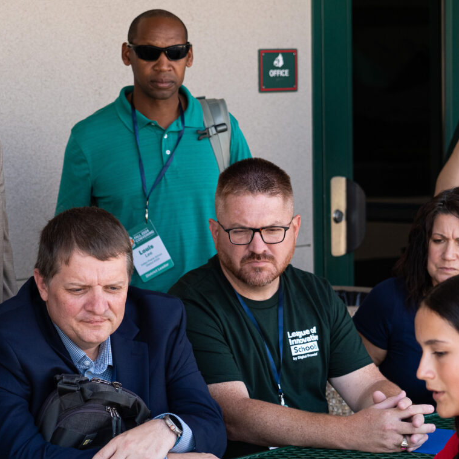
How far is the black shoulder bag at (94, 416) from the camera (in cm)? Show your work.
Edge pixels: (46, 398), (150, 418)
Physical span ≈ 22.6 cm
Apparent span = √((150 − 46)² + (418 − 398)²) = 106 px
Focal length ≈ 1240 px
Depth = focal length × physical span ÷ apparent span = 1240 × 22.6 ÷ 106 = 264.4 cm
